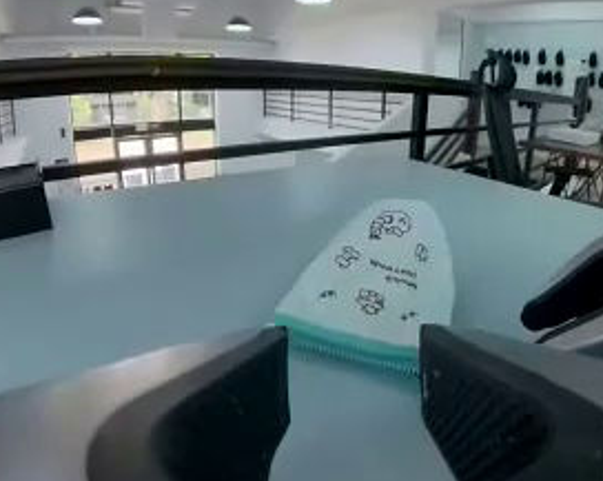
[INFO] depth of the surface at [333, 302]: 27.6 cm
[INFO] the pouch at [377, 273] depth (from camera): 28.7 cm
[INFO] the surface at [577, 16] minus the surface at [468, 369] depth: 297.3 cm
